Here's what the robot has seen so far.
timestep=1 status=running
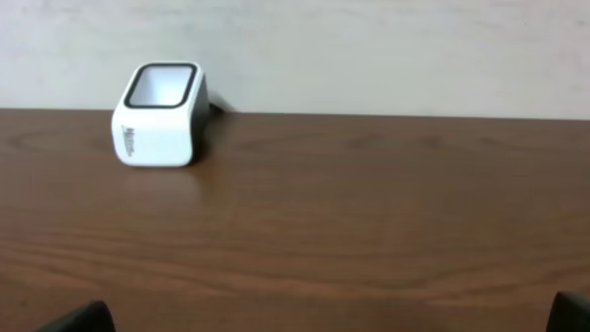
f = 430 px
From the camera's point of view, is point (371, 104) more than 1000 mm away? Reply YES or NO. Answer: NO
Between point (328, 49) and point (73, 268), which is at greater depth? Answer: The farther one is point (328, 49).
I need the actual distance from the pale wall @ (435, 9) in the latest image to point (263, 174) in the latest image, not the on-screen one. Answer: Estimated: 291 mm.
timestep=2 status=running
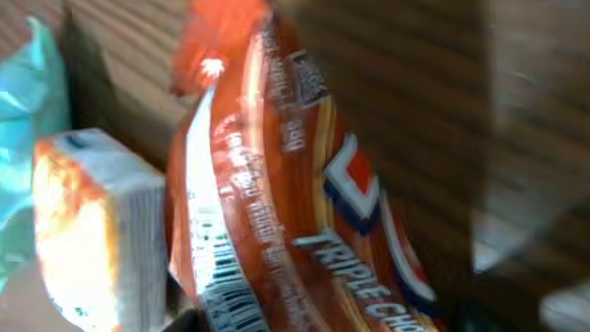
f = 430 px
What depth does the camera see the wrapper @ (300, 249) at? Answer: 81 mm from the camera.
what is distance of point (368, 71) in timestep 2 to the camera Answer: About 93 mm.
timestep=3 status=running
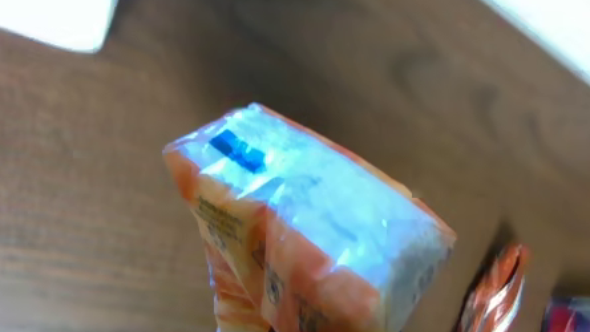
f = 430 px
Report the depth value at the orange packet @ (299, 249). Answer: Somewhere near 70 mm.
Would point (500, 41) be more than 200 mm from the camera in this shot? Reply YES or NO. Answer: YES
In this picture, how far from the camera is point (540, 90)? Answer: The depth is 398 mm.
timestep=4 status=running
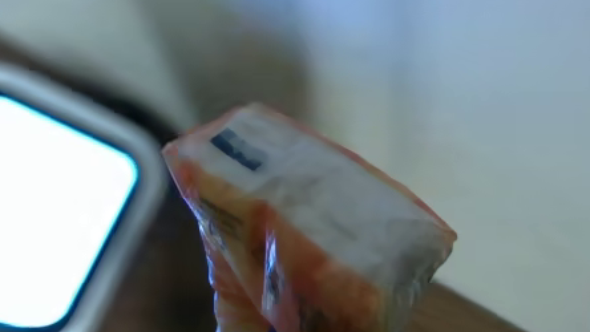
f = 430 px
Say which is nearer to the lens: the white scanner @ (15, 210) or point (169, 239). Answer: The white scanner @ (15, 210) is the nearer one.
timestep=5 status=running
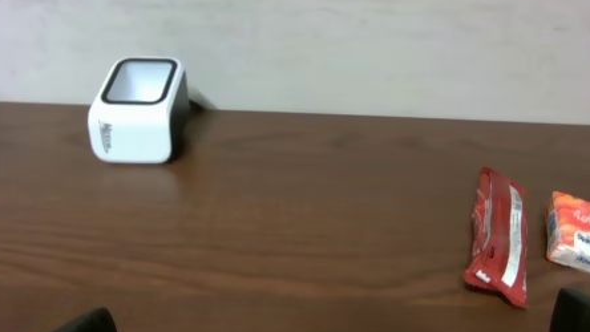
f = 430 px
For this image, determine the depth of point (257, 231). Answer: The camera is 389 mm from point (257, 231).
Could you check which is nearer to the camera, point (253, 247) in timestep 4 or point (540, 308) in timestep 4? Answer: Point (253, 247) in timestep 4, it seems.
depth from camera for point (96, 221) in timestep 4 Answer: Around 177 mm.
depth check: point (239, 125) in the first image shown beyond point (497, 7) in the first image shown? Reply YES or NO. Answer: YES
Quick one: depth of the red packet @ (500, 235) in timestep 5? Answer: Approximately 340 mm.
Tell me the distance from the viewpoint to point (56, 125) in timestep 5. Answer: The depth is 582 mm.
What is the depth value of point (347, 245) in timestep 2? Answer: I'd say 82 mm.
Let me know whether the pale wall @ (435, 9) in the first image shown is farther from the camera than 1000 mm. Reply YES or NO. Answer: NO
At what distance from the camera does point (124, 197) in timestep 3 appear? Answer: 233 mm.
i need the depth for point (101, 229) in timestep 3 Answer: 229 mm, roughly.
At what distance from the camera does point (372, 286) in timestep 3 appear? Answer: About 65 mm.
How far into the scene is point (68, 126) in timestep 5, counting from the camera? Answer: I'd say 578 mm.
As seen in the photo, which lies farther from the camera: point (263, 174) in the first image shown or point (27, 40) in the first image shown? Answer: Farther: point (27, 40) in the first image shown
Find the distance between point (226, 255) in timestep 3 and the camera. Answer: I'd estimate 88 mm.
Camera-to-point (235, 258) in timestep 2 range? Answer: It's roughly 83 mm from the lens.
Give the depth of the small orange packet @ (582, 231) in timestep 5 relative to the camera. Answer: Somewhere near 340 mm.
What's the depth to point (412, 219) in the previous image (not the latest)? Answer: 74 mm, roughly.
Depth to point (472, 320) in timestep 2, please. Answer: Its depth is about 81 mm.
